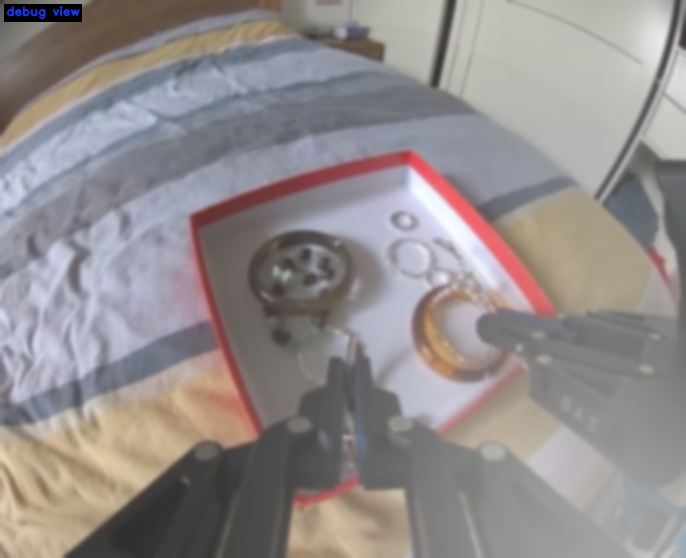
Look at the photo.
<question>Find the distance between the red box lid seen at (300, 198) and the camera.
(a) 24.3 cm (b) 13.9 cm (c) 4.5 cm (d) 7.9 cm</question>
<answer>a</answer>
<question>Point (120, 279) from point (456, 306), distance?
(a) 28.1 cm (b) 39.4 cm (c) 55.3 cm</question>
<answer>a</answer>
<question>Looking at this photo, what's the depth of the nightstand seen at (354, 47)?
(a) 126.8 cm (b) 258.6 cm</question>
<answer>a</answer>
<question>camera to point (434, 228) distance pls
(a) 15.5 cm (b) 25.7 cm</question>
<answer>b</answer>
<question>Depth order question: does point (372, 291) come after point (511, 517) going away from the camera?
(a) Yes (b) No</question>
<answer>a</answer>
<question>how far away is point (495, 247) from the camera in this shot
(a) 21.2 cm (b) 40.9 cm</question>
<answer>a</answer>
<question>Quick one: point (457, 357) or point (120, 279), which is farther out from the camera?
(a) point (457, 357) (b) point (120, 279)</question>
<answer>b</answer>
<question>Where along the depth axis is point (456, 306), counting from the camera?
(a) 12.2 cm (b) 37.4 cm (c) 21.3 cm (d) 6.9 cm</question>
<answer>c</answer>
